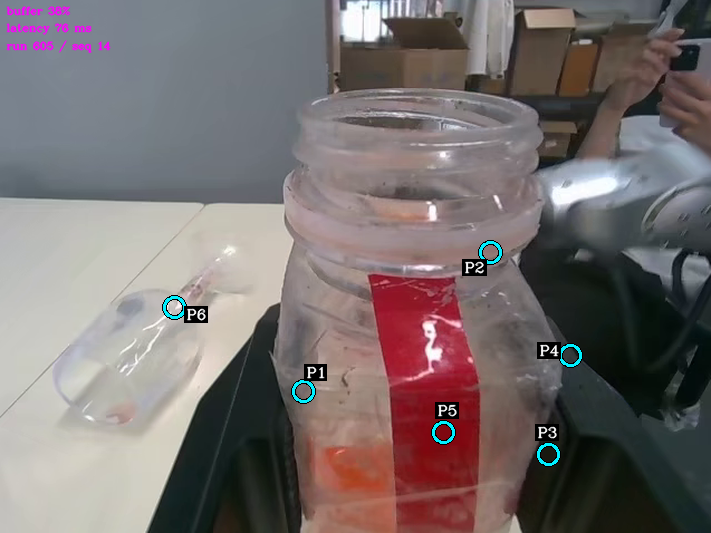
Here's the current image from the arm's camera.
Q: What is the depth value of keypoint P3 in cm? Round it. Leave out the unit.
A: 6
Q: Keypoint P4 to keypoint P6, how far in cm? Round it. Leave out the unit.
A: 30
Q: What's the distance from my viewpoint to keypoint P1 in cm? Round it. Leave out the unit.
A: 6
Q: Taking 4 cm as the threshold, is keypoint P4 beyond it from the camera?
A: yes
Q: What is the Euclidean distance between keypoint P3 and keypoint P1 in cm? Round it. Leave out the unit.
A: 4
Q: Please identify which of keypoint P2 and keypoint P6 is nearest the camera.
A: keypoint P2
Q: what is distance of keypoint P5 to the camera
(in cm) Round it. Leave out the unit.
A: 6
